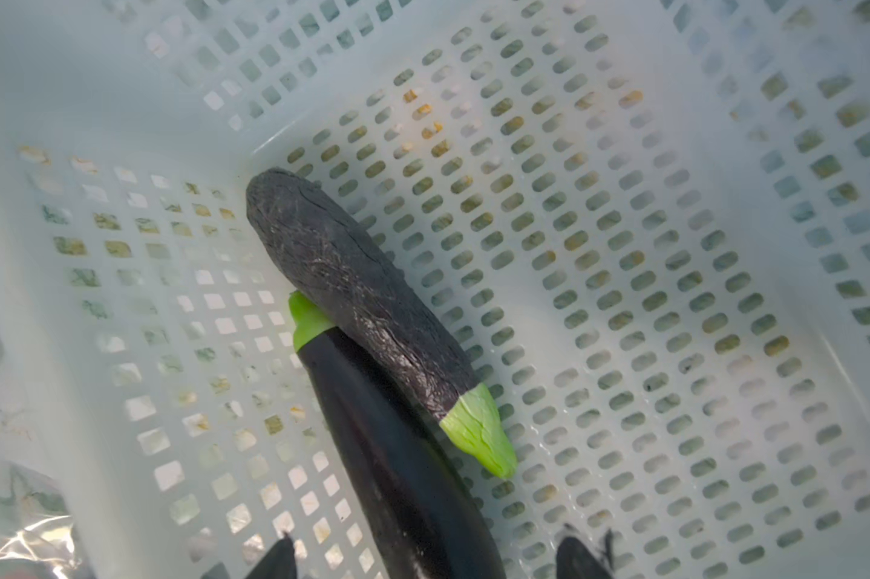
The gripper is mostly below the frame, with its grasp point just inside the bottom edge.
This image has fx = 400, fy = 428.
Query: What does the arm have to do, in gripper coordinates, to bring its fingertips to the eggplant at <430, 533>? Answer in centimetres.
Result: right by 0.5 centimetres; down by 4.8 centimetres; forward by 4.5 centimetres
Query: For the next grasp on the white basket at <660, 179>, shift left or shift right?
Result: right
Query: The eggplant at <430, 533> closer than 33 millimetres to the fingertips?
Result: no
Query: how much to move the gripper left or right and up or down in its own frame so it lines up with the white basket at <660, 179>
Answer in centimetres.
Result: right by 10.7 centimetres; up by 6.4 centimetres
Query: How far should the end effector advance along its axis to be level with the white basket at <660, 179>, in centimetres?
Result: 12.7 centimetres
